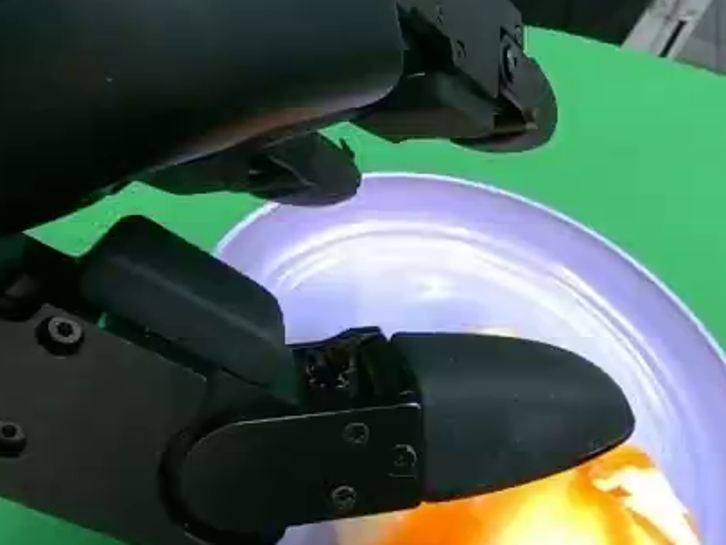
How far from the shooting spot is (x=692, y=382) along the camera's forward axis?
256 mm

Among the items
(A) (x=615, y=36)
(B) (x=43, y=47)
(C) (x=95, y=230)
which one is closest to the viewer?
(B) (x=43, y=47)

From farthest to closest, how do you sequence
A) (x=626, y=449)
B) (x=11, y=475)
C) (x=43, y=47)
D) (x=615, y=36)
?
(x=615, y=36), (x=626, y=449), (x=11, y=475), (x=43, y=47)

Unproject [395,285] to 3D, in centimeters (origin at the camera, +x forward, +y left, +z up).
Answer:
(26.6, -1.2, -0.5)

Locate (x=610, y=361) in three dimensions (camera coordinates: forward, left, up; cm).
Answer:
(26.6, -9.5, -3.4)

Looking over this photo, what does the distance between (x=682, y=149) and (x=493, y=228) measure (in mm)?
199

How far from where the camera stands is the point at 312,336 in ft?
0.79

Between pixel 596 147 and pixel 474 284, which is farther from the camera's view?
pixel 596 147

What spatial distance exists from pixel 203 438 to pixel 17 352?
2.3 centimetres

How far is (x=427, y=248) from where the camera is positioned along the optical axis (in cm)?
28.1

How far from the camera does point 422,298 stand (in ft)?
0.87

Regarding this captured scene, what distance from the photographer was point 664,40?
37.98 inches

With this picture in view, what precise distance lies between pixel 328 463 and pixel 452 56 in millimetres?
72

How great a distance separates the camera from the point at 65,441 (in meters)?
0.08

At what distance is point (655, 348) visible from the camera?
268 millimetres

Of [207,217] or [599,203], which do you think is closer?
[207,217]

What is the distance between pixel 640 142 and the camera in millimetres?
411

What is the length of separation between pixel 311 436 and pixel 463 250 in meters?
0.20

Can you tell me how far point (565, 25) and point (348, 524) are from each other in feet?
2.97

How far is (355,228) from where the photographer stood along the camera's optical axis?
271mm

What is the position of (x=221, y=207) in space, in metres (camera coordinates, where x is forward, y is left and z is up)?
(0.287, 0.056, 0.026)

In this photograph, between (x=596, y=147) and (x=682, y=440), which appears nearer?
(x=682, y=440)

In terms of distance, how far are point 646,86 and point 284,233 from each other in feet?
1.08
